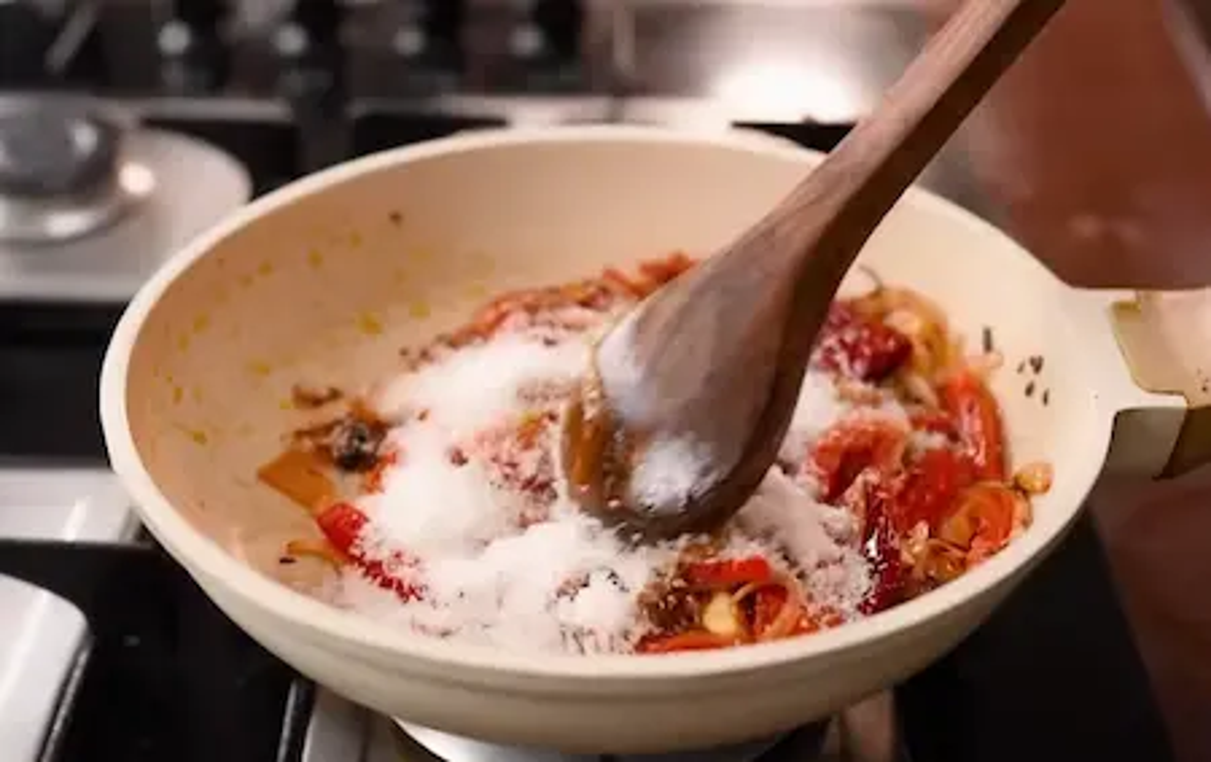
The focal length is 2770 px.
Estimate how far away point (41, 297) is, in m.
0.814
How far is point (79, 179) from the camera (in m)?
0.845
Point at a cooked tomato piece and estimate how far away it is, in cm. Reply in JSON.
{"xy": [878, 537], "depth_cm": 67.4}
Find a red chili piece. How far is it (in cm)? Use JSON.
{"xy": [978, 424], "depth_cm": 71.3}
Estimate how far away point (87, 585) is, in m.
0.690
